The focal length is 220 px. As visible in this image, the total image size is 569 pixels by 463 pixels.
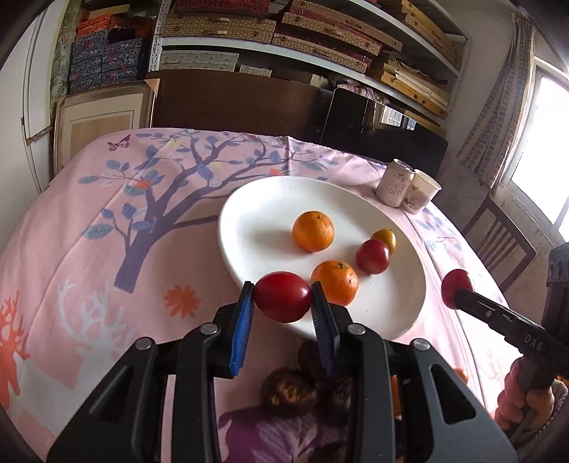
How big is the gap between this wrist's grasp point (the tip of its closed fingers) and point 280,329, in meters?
0.068

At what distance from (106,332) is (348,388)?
0.200 meters

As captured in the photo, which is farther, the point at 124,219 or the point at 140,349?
the point at 124,219

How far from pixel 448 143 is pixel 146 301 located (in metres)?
1.826

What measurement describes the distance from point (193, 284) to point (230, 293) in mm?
36

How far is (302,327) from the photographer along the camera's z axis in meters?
0.145

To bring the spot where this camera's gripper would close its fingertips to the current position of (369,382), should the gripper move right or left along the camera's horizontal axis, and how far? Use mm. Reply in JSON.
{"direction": "right", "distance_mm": 26}

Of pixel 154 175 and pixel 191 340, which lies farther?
pixel 154 175

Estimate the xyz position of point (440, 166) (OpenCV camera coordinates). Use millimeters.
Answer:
(1199, -513, 1280)

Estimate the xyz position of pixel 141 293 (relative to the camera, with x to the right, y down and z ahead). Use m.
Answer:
(-0.127, 0.053, 0.164)

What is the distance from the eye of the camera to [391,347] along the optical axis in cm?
7.0

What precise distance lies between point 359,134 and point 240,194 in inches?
40.84

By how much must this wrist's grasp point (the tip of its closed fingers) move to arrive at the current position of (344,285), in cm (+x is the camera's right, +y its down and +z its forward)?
(5.4, 0.9, 4.8)

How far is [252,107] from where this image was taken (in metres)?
0.942

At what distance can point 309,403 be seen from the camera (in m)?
0.120

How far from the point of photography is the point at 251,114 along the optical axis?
0.965 m

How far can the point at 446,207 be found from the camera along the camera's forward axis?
1.269 meters

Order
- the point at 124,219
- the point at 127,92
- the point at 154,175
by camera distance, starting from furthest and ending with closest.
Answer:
the point at 127,92 → the point at 154,175 → the point at 124,219

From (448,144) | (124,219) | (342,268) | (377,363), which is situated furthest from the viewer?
(448,144)

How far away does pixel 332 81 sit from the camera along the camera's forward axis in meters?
1.031

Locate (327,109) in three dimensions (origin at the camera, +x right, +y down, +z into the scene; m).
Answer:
(0.243, -0.660, 1.011)

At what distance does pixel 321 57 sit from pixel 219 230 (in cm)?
112.2

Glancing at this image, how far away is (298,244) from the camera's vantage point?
24.6 cm

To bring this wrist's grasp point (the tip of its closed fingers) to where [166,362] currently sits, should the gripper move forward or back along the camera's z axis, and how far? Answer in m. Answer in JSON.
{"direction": "back", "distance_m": 0.067}

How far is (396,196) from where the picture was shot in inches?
15.83

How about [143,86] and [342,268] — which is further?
[143,86]

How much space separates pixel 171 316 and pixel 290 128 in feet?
3.585
